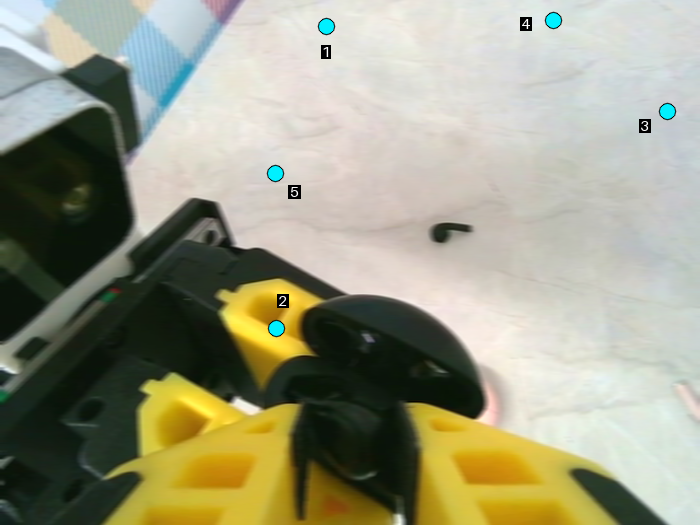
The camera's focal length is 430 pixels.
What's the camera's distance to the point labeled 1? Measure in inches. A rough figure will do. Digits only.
22
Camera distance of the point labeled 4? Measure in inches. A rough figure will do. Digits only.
16
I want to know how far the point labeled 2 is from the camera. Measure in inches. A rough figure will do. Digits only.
5
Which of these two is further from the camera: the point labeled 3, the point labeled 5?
point labeled 5
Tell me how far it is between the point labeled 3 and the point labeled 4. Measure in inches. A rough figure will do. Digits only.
6
